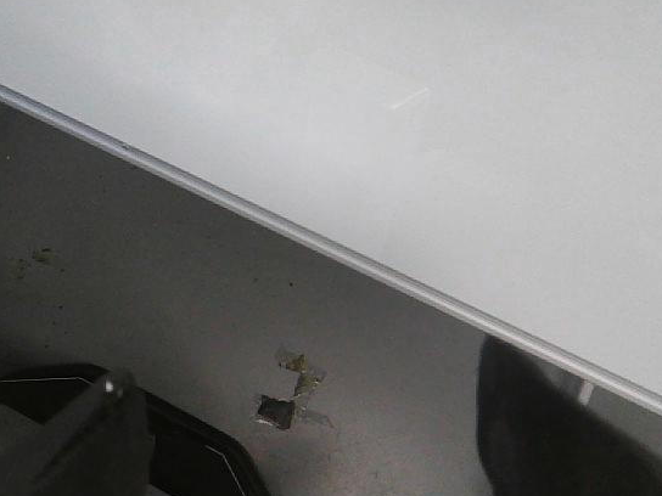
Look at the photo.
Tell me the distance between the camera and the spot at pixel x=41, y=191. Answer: 45 in
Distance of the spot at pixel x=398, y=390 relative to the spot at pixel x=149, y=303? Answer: 19 in
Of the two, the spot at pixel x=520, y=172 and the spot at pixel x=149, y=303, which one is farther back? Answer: the spot at pixel x=149, y=303
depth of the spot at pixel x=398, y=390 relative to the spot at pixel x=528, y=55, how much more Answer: 30 in
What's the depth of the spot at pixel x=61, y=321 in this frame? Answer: 43 in
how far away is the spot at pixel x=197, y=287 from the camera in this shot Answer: 43 in
